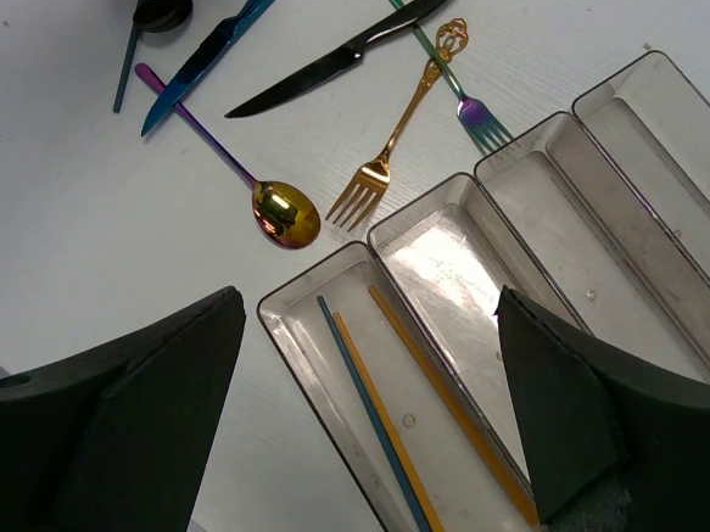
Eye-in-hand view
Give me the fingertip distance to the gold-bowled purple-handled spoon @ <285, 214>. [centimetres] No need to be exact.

I'd put it at 21 cm.

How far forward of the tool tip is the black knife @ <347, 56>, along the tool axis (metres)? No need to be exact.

0.27 m more.

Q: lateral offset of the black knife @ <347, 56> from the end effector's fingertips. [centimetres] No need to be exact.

3 cm to the left to line up with the black knife @ <347, 56>.

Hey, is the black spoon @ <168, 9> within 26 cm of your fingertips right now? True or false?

false

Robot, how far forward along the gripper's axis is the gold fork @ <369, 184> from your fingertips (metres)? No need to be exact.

0.18 m.

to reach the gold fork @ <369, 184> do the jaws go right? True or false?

false

